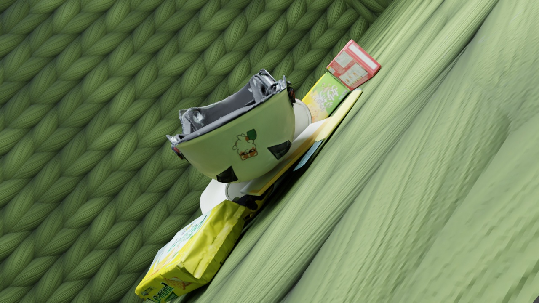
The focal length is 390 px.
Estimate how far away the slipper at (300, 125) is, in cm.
85.0
